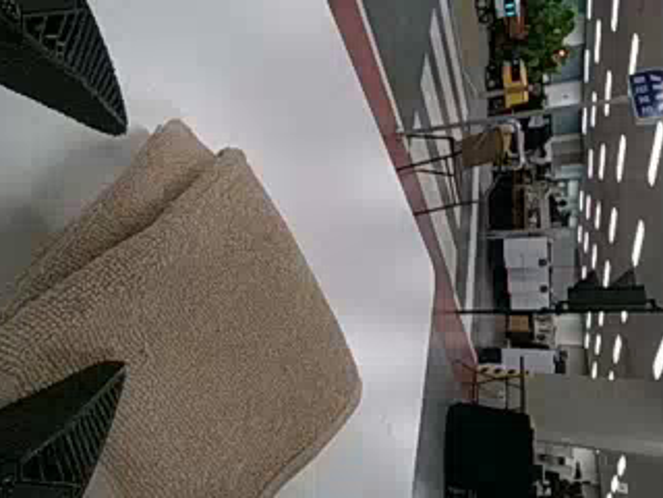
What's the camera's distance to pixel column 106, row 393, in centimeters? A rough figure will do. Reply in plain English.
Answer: Looking through the camera, pixel column 106, row 393 is about 16 centimeters away.
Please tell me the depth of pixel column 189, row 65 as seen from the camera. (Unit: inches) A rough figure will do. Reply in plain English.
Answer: In this image, the depth of pixel column 189, row 65 is roughly 10 inches.
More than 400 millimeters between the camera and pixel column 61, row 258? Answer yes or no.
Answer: No
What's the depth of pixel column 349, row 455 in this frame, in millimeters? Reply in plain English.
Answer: The z-distance from the camera to pixel column 349, row 455 is 451 millimeters.
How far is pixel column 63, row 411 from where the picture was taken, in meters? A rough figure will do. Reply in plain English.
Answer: Pixel column 63, row 411 appears at a camera distance of 0.14 meters.
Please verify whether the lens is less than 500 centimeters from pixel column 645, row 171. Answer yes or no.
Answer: No
